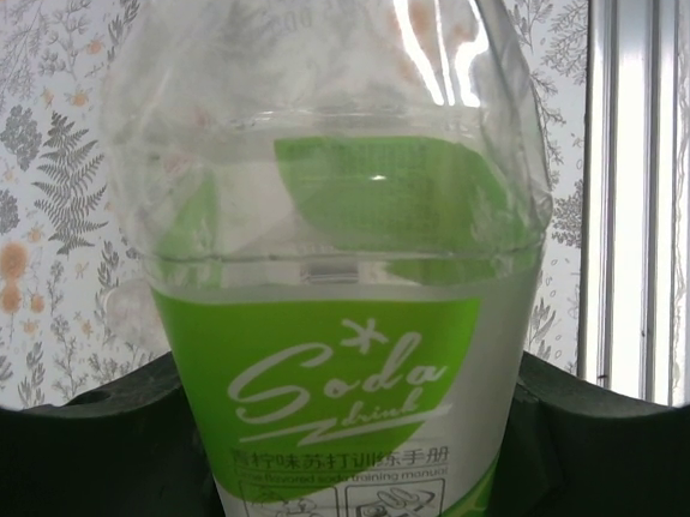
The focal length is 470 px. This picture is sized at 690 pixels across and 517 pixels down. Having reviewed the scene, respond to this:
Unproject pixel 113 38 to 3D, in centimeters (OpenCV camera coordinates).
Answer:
(-24.6, -23.3, 49.4)

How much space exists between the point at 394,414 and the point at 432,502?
0.021m

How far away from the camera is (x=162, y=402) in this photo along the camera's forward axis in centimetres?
7.1

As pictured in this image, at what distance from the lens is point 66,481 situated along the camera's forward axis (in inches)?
1.99

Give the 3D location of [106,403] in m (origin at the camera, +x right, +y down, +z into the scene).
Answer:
(-0.036, 0.022, 0.071)

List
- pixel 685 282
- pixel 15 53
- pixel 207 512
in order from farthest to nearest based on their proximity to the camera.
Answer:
pixel 15 53, pixel 685 282, pixel 207 512

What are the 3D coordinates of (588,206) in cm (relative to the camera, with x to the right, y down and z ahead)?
(19.3, -4.1, 36.8)

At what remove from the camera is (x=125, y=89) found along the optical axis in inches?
18.31

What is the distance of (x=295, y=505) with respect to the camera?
0.074m

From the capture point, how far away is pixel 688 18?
35.3 centimetres

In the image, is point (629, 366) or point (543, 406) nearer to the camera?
point (543, 406)

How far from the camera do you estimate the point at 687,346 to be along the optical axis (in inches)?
13.65

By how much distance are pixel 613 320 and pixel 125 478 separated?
383 millimetres

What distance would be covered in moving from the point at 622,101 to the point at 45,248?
0.574m

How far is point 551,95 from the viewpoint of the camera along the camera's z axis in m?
0.377

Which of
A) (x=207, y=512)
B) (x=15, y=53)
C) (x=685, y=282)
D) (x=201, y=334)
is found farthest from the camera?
(x=15, y=53)

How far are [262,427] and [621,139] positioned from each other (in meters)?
0.392

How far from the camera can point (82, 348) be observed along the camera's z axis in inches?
19.30

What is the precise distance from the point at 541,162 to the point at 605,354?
159 mm

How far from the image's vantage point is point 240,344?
62 millimetres

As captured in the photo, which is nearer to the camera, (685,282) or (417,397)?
(417,397)

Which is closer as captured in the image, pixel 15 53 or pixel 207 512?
pixel 207 512

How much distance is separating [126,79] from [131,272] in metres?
0.194
